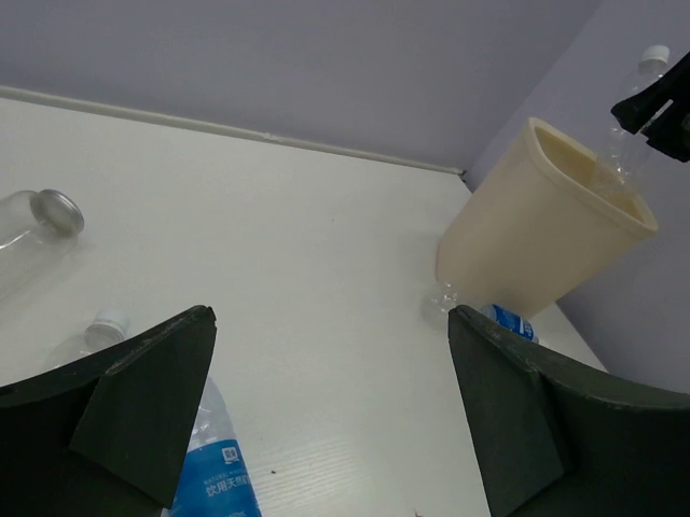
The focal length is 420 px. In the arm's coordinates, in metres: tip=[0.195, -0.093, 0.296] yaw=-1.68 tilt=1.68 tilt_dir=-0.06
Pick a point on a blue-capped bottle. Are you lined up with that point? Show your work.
Blue-capped bottle: at (214, 487)
Where the gripper would land if it went straight down: (196, 504)
Gap right in the picture ≈ 0.010 m
Gap up in the picture ≈ 0.012 m
Picture right, in the arm's axes = (cos(yaw), sin(yaw)) = (cos(-1.68), sin(-1.68)) = (-0.109, -0.994)
Picture up, in the arm's axes = (-sin(yaw), cos(yaw)) = (0.994, -0.109)
Move = gap right * picture right + gap up * picture up = 0.010 * (-0.109, -0.994) + 0.012 * (0.994, -0.109) = (0.011, -0.011) m
New position = tip + move = (0.195, -0.093) + (0.011, -0.011) = (0.206, -0.104) m
Length of the move = sqrt(0.011^2 + (-0.011)^2) = 0.016 m
Lined up (within 0.02 m)? 0.016 < 0.02, so yes
